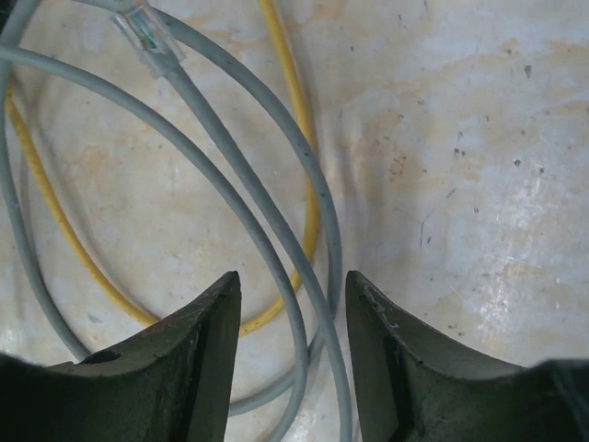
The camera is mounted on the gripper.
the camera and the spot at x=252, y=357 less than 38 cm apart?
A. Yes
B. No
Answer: A
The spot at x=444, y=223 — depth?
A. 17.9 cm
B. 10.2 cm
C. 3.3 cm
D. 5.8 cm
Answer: A
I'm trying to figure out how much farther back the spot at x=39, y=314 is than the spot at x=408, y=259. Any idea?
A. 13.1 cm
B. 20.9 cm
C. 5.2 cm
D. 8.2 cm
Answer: D
